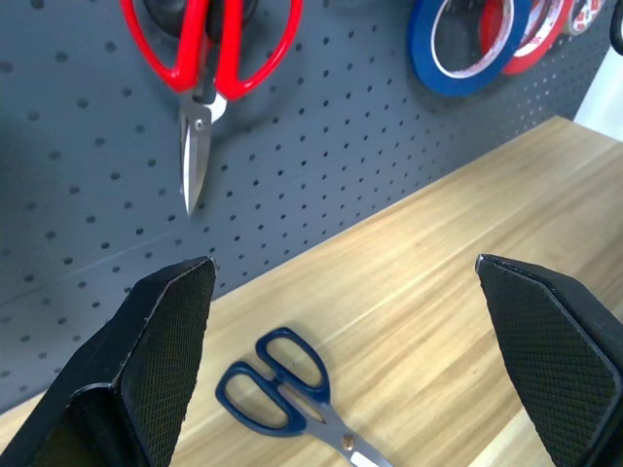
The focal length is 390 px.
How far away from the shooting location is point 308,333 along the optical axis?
13.20 inches

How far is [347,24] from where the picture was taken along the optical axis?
0.281 metres

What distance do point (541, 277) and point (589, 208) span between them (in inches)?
18.51

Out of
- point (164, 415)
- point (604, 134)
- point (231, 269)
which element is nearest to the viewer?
point (164, 415)

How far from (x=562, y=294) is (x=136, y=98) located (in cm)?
23.6

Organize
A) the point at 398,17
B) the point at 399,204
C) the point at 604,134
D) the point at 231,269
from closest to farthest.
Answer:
1. the point at 398,17
2. the point at 231,269
3. the point at 399,204
4. the point at 604,134

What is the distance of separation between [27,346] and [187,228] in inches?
5.76

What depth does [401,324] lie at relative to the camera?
1.119 ft

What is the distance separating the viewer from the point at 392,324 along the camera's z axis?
0.341 metres

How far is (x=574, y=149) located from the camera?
0.539m

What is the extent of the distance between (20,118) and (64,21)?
0.058m

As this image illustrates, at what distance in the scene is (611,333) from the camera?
0.210ft

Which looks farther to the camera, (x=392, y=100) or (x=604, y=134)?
(x=604, y=134)

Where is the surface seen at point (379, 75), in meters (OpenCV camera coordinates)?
(0.059, -0.139, 0.328)

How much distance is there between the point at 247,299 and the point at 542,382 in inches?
12.05

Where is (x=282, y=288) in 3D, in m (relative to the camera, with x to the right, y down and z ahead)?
(-0.028, 0.051, 0.370)

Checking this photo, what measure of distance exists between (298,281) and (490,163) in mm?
323

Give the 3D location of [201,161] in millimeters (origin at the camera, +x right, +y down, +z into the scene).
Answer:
(-70, -47, 241)

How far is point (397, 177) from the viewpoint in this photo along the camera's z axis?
1.417ft

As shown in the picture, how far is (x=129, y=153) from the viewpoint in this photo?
24.3cm

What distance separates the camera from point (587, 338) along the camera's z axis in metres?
0.064

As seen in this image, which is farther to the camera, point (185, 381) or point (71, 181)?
point (71, 181)

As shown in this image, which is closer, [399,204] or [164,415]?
[164,415]
